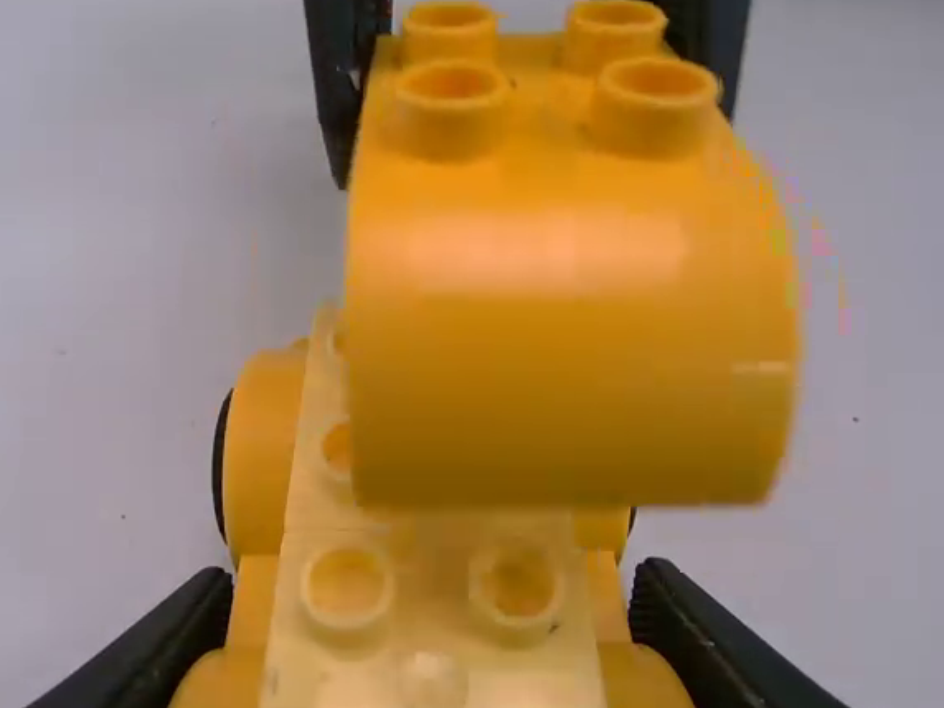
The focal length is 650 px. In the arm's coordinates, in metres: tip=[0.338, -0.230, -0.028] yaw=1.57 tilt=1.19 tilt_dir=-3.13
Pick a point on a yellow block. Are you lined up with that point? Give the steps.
Yellow block: at (565, 330)
Spot straight below the gripper: (433, 601)
Gap right in the picture ≈ 0.012 m
Gap up in the picture ≈ -0.005 m (measured in the arm's xy plane; from this camera angle, the point appears above the landing spot)
Picture right, in the arm's axes = (cos(yaw), sin(yaw)) = (cos(1.57), sin(1.57)) = (0.001, 1.000)
Picture up, in the arm's axes = (-sin(yaw), cos(yaw)) = (-1.000, 0.001)
Move = gap right · picture right + gap up · picture up = 0.012 · (0.001, 1.000) + (-0.005) · (-1.000, 0.001) = (0.005, 0.012) m
Target = tip + move = (0.338, -0.230) + (0.005, 0.012) = (0.343, -0.218) m
Distance to move = √(0.005² + 0.012²) = 0.013 m
Lined up (within 0.02 m)? 0.013 < 0.02, so yes
